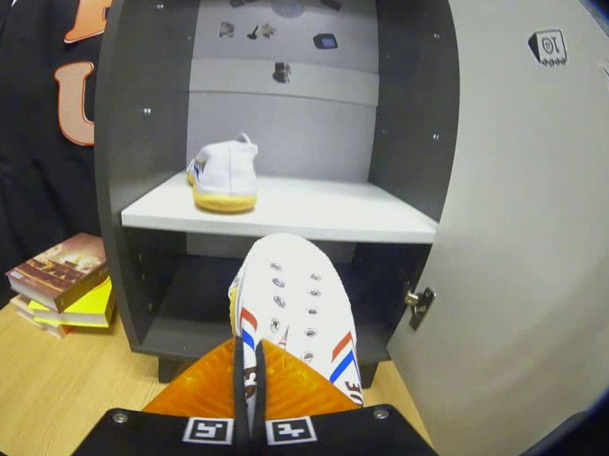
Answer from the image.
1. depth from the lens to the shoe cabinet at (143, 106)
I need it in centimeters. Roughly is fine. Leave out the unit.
27
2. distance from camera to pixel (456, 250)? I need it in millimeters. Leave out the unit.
259
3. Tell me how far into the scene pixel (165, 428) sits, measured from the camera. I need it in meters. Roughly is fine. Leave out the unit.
0.06
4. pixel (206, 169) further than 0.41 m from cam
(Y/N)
N
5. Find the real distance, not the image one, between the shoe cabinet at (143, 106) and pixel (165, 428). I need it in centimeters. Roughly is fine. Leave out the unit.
34
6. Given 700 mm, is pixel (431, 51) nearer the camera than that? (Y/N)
Y
